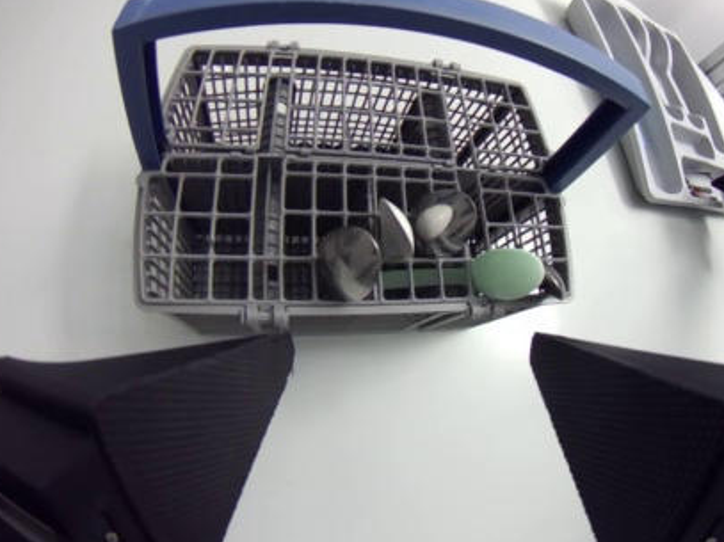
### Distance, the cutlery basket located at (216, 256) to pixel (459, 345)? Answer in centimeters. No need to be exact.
20 cm

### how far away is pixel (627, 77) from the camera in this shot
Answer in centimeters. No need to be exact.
12 cm

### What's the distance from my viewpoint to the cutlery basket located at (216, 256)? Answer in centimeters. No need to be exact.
16 cm

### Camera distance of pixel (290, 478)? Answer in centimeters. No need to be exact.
25 cm

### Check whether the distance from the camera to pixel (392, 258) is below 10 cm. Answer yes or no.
no

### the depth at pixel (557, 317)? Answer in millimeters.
326 mm

